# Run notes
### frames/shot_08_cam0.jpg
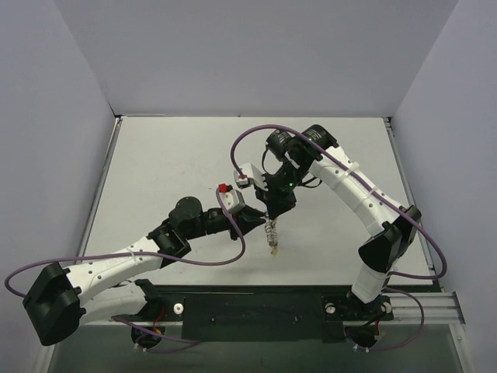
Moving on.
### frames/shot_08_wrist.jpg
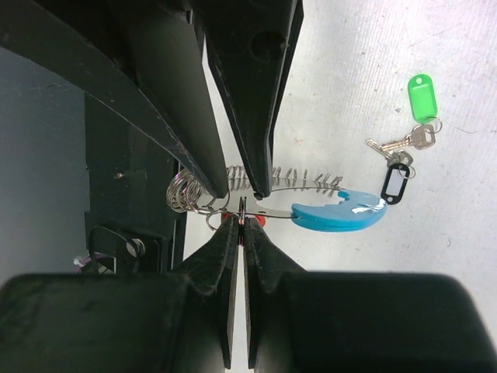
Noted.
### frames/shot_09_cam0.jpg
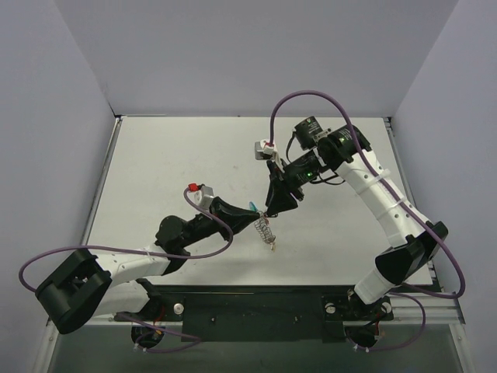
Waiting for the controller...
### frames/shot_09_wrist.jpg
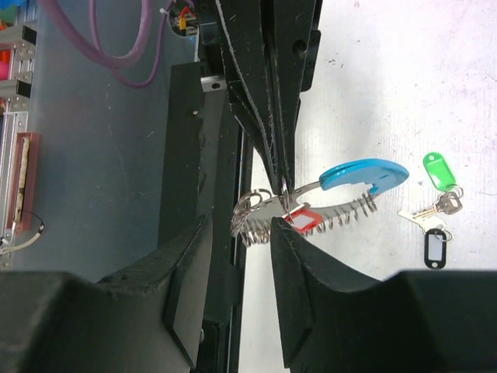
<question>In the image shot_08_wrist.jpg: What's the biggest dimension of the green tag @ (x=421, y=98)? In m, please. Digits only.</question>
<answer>0.049</answer>
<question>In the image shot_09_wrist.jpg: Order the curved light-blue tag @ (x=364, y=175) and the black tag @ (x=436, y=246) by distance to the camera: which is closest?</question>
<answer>curved light-blue tag</answer>
